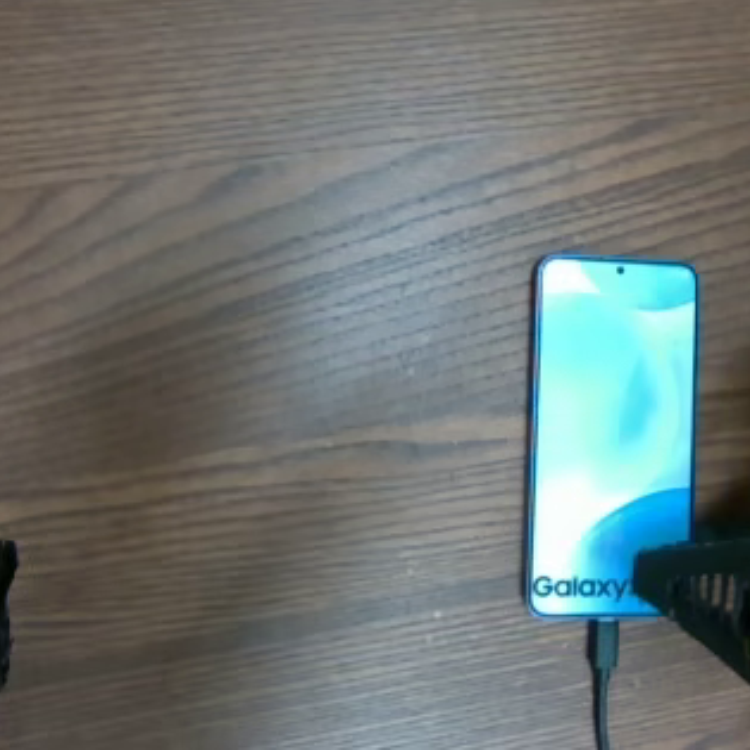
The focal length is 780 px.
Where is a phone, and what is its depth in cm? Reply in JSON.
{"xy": [615, 305], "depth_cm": 34.0}
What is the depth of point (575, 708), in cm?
34.1
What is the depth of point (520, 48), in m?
0.348
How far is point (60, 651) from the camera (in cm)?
31.2
